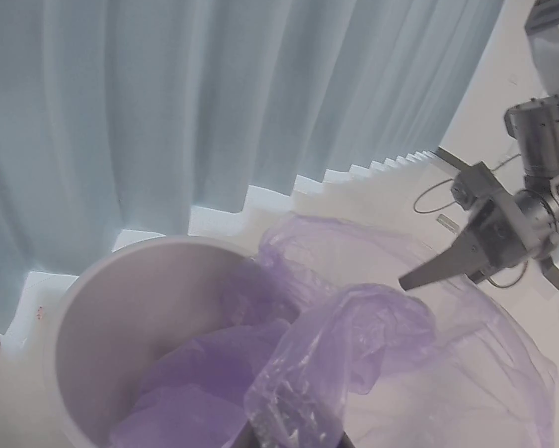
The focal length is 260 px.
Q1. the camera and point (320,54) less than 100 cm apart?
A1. yes

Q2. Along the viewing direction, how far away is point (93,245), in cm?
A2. 40.5

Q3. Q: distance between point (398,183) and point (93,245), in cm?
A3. 128.7

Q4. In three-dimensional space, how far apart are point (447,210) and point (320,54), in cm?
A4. 103.2

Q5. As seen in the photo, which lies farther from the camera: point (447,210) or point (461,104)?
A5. point (461,104)

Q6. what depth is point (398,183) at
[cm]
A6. 125.0

